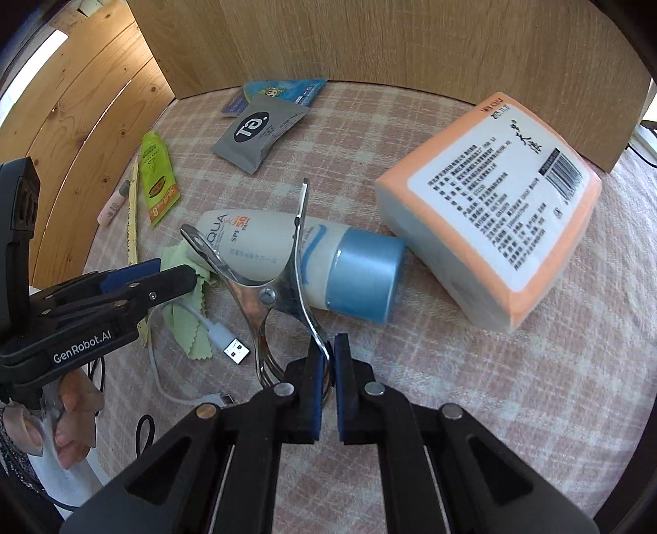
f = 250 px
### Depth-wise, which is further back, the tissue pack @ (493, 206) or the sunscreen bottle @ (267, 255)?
the sunscreen bottle

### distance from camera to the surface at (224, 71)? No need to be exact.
around 202 millimeters

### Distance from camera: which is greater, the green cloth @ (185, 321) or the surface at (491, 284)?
the green cloth @ (185, 321)

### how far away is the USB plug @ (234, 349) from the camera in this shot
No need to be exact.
around 141 millimeters

